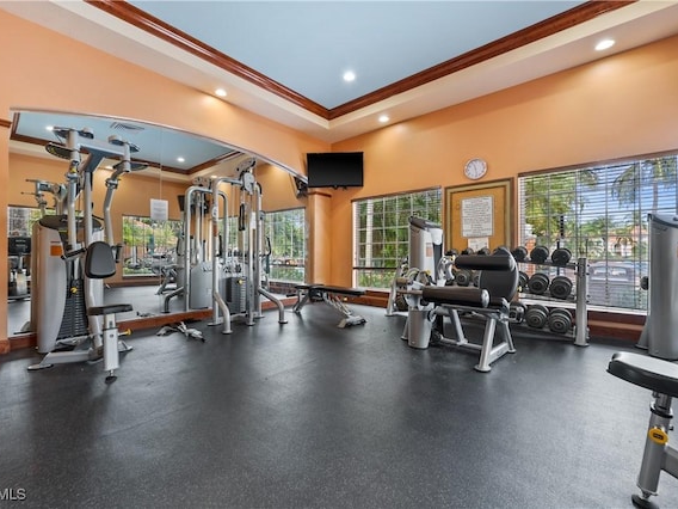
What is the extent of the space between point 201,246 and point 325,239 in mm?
2582

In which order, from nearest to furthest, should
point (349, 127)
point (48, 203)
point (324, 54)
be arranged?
point (48, 203) < point (324, 54) < point (349, 127)

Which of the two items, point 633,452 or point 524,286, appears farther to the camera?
point 524,286

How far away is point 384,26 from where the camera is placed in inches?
143

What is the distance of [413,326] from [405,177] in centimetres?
315

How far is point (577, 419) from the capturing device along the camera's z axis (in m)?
1.88

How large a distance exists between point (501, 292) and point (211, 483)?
3.14 m

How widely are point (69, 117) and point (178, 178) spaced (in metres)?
1.43

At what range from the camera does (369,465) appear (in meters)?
1.42

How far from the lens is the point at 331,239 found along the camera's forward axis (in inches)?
264

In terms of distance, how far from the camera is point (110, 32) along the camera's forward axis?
126 inches

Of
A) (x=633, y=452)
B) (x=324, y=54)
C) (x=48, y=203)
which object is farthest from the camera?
(x=324, y=54)

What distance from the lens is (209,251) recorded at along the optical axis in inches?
199

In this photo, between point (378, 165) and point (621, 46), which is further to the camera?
point (378, 165)

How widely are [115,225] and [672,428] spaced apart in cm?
544

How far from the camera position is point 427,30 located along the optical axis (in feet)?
12.2

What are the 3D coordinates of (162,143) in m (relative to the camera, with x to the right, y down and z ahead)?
(-2.48, -1.55, 4.22)

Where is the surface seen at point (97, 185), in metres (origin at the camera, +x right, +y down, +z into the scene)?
(-2.71, -0.76, 3.33)

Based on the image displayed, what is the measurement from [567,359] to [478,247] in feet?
6.92

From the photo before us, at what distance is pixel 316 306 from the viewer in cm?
580

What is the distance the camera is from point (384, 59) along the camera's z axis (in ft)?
13.9

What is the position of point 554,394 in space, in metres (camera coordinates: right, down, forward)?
(1.49, 0.98, 2.21)

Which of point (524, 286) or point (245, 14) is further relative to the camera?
point (524, 286)
